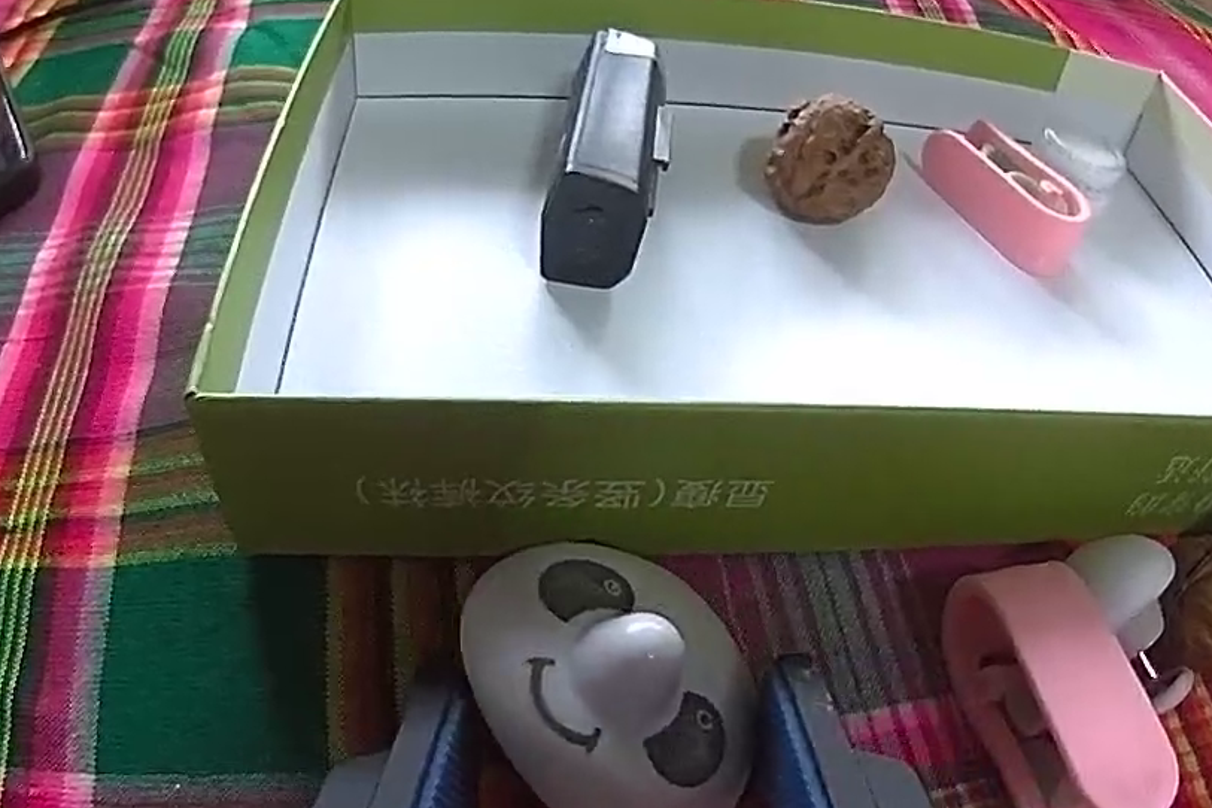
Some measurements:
Question: From the camera's view, which side of the black gadget @ x=606, y=160 should you push, right or left, to slide it toward the walnut @ x=832, y=155?
1. left
2. right
Answer: 1. left

Question: Held up as a printed transparency and seen from its printed side, which side of the black gadget @ x=606, y=160 would the pink clip @ x=1008, y=197 be on, left or right?
1. left
2. right
Answer: 2. right

Question: Which image direction, right or left, takes a centred tool toward the walnut @ x=832, y=155?
1. left
2. right
Answer: 2. right

